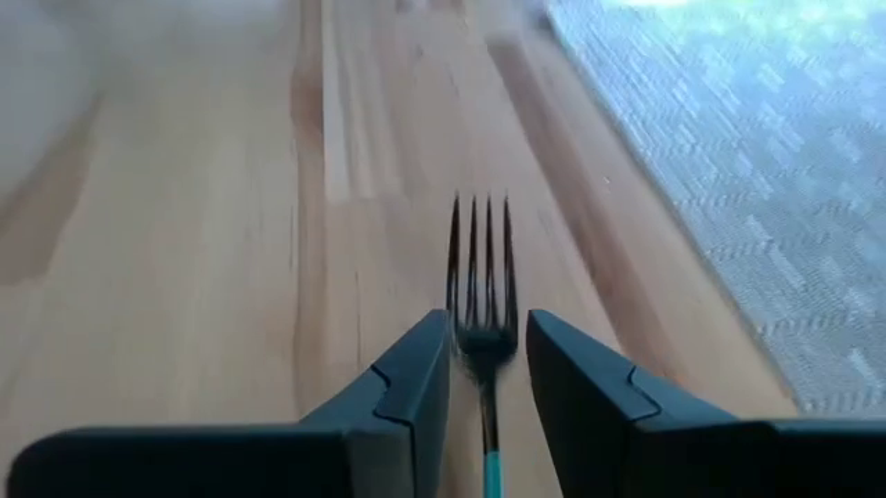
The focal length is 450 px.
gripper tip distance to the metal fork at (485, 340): 3cm.
